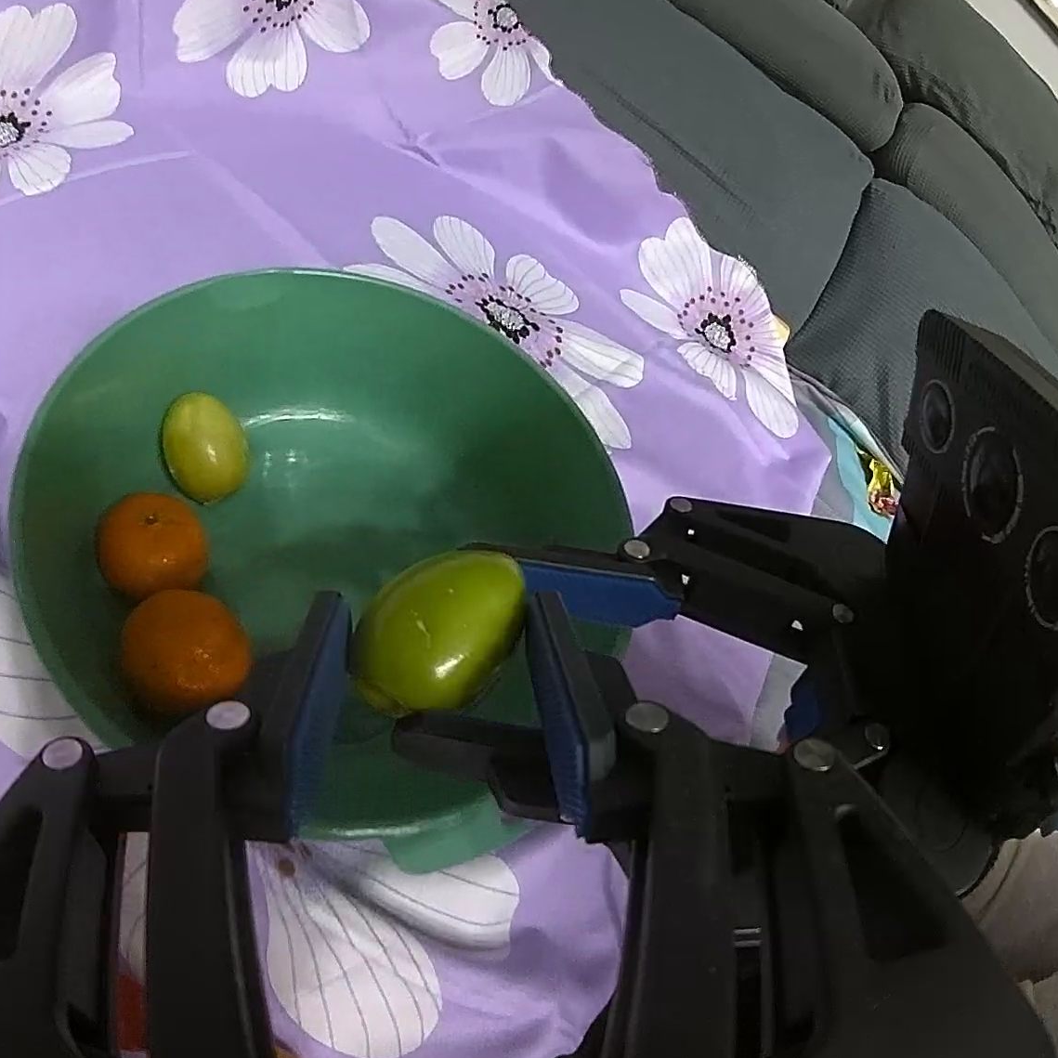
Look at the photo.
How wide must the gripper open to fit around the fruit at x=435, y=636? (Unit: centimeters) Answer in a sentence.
The physical width of the fruit at x=435, y=636 comes out to 3.3cm.
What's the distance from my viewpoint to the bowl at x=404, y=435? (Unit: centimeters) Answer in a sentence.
The bowl at x=404, y=435 is at a depth of 27.1cm.
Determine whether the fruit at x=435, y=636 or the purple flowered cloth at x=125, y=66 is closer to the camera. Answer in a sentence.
Of the fruit at x=435, y=636 and the purple flowered cloth at x=125, y=66, the lower depth value goes to the fruit.
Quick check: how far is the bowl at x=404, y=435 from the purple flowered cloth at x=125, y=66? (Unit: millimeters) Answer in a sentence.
The 3D distance between the bowl at x=404, y=435 and the purple flowered cloth at x=125, y=66 comes to 477mm.
